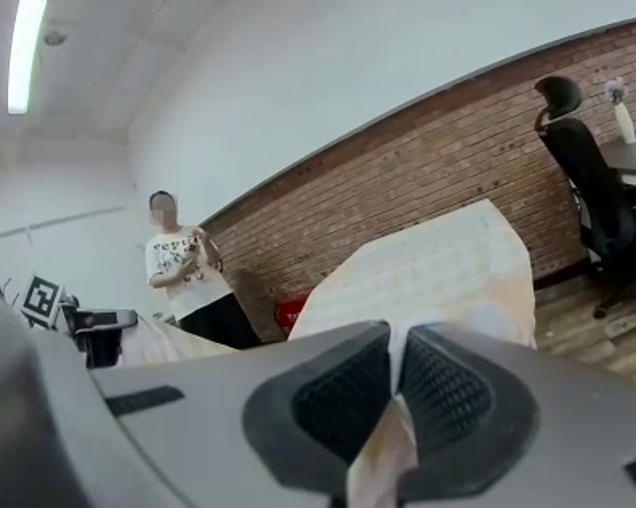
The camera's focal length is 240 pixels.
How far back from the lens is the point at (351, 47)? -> 118 cm
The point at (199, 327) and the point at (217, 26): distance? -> 252 cm
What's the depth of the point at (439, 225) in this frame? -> 110 cm
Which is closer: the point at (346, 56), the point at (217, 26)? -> the point at (346, 56)
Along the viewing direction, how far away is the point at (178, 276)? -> 176 cm
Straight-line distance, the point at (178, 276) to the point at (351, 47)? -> 193 cm
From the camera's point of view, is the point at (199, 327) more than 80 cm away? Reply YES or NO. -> YES
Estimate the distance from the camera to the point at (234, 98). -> 178 cm
